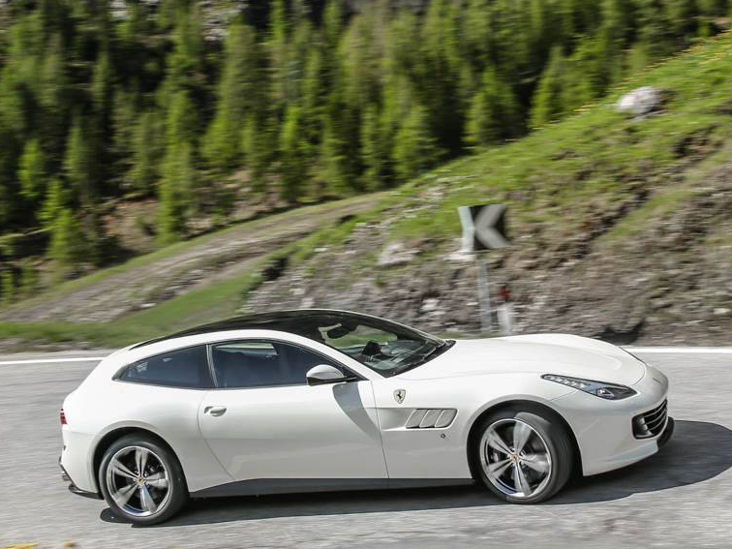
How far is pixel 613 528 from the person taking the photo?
14.8 ft

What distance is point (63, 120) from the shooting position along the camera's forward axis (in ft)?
199

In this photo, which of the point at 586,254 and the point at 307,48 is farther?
the point at 307,48

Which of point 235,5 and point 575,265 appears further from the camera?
point 235,5

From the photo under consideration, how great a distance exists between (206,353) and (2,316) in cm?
1629

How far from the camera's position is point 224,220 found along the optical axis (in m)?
40.8

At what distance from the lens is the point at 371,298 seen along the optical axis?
12.5m

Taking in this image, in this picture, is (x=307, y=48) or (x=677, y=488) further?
(x=307, y=48)

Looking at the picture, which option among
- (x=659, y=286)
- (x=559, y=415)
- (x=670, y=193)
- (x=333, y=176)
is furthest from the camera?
(x=333, y=176)

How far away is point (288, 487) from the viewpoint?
5.28m

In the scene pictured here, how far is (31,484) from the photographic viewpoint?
6600 mm

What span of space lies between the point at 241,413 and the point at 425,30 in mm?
50113

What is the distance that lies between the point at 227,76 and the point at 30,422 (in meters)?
47.7

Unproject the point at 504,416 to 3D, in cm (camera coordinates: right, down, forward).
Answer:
(87, 90, 490)

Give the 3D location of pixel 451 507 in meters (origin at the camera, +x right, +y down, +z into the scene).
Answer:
(0.56, 1.53, 5.08)

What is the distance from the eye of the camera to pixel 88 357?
37.0ft

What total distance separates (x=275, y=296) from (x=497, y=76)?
3591 centimetres

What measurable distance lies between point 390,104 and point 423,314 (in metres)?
31.9

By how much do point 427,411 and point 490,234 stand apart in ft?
15.1

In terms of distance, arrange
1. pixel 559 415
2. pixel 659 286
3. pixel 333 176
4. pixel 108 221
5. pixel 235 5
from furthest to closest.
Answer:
1. pixel 235 5
2. pixel 108 221
3. pixel 333 176
4. pixel 659 286
5. pixel 559 415

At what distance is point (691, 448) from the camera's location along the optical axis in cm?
562

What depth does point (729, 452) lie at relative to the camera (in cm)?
548

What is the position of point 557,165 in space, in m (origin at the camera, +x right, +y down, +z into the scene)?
(3.49, -2.00, 14.33)
